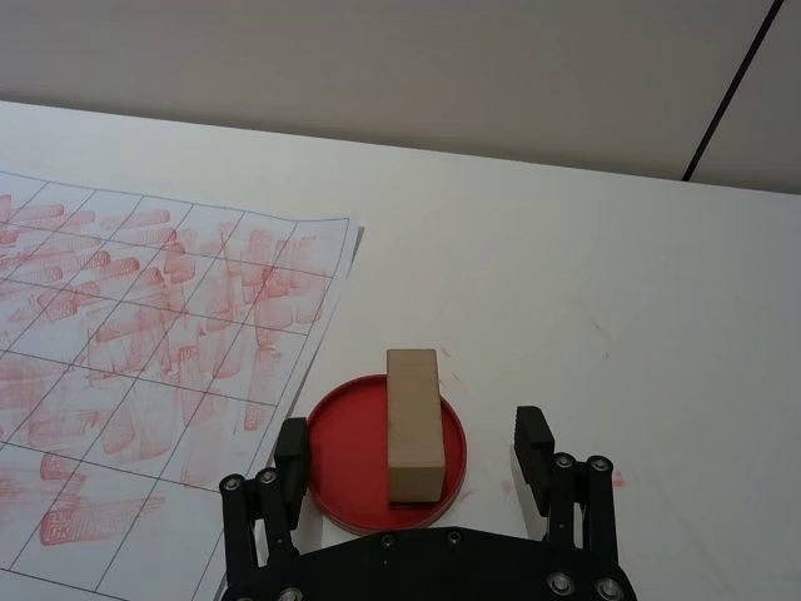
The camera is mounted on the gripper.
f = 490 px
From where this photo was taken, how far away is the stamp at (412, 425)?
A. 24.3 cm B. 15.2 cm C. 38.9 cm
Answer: B.
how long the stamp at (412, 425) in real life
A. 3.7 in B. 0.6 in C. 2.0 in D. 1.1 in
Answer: C.
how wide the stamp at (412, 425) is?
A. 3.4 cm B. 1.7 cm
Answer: B.
